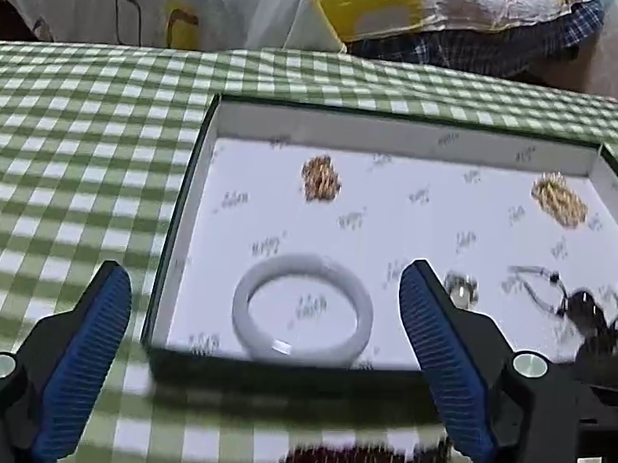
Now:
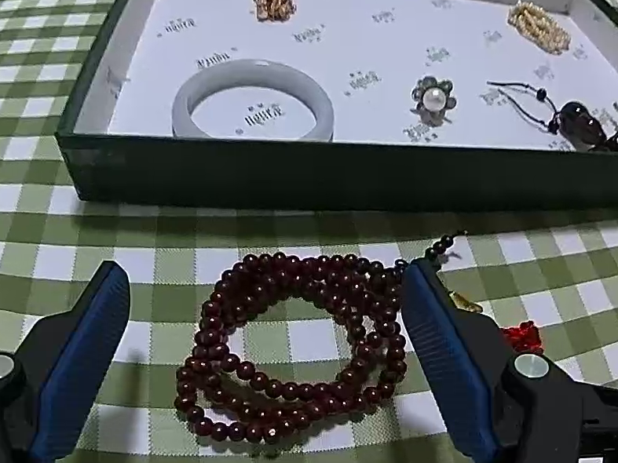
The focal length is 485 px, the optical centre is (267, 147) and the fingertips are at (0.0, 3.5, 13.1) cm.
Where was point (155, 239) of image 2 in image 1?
[219, 422]
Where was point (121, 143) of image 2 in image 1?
[199, 358]
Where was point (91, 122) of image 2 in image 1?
[165, 318]
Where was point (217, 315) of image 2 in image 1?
out of view
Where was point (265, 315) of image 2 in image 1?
out of view
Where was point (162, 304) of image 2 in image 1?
out of view
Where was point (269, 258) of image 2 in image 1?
[315, 451]
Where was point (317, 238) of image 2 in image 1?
[352, 426]
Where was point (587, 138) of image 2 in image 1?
[591, 323]
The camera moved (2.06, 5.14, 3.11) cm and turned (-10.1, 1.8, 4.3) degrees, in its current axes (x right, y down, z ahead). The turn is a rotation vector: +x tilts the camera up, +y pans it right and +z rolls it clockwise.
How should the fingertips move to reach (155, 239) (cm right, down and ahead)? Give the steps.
Same point in image 1: (219, 422)
Lens distortion: too large to triangulate
Depth by eye ~ 16.5 cm
Right of the camera = (x - centre x) * depth / focal length = (155 - 267) * 16.5 / 485 = -3.8 cm
Down from the camera = (y - centre y) * depth / focal length = (239 - 147) * 16.5 / 485 = 3.1 cm
Offset = (right, down, depth) - fingertips = (-3.8, 3.1, 16.5) - (0.0, 3.5, 13.1) = (-3.8, -0.4, 3.4) cm
Would the fingertips close on that exact spot? no
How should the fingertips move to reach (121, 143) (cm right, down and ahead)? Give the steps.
Same point in image 1: (199, 358)
Lens distortion: too large to triangulate
Depth by eye ~ 15.0 cm
Right of the camera ~ -4.7 cm
Down from the camera ~ -0.1 cm
Offset = (right, down, depth) - fingertips = (-4.7, -0.1, 15.0) - (0.0, 3.5, 13.1) = (-4.7, -3.6, 1.9) cm
Would the fingertips close on that exact spot? no
